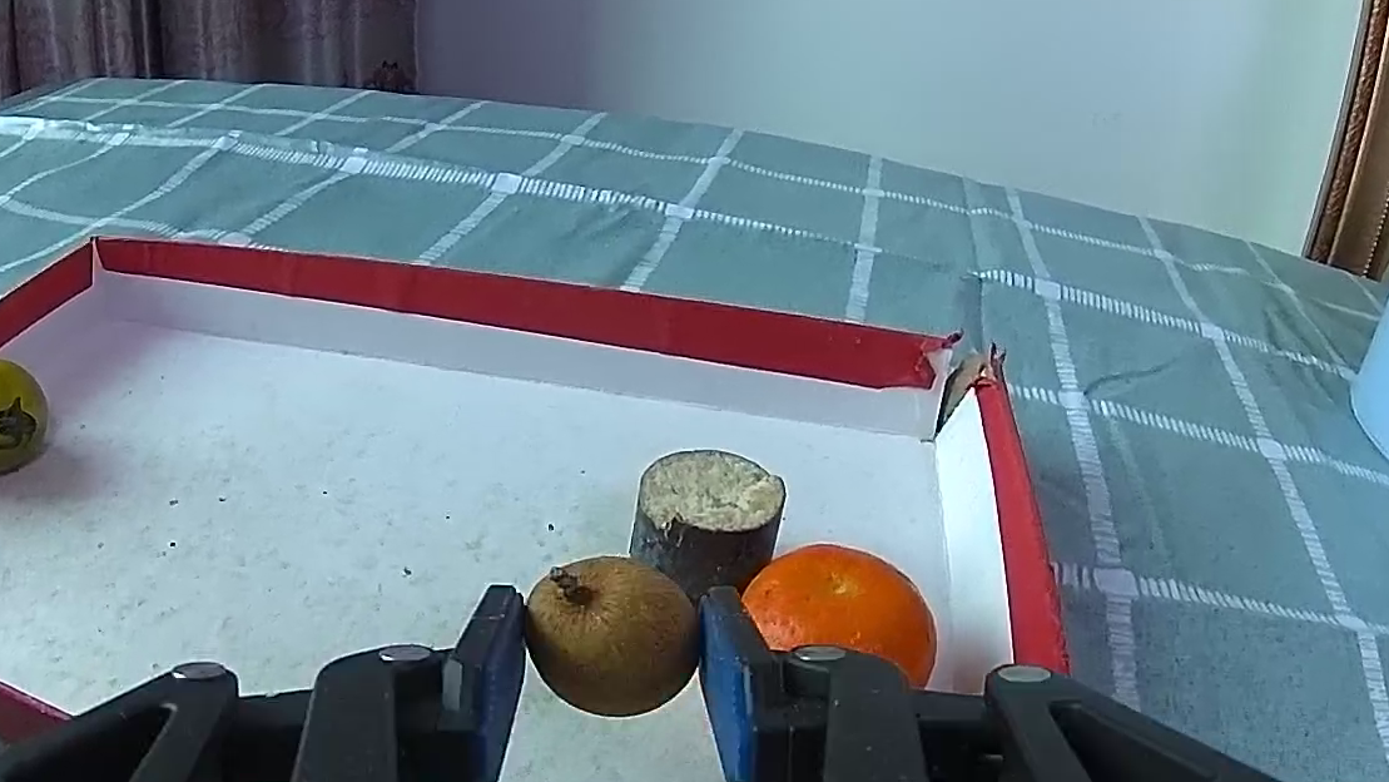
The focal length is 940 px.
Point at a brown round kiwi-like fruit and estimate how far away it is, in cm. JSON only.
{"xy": [609, 622], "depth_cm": 12.7}
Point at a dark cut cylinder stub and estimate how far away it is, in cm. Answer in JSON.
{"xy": [707, 509], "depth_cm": 20.5}
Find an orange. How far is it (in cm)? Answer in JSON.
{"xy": [818, 593], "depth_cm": 18.3}
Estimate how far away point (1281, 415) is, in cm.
32.3
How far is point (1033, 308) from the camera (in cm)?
38.2
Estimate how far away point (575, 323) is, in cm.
29.5
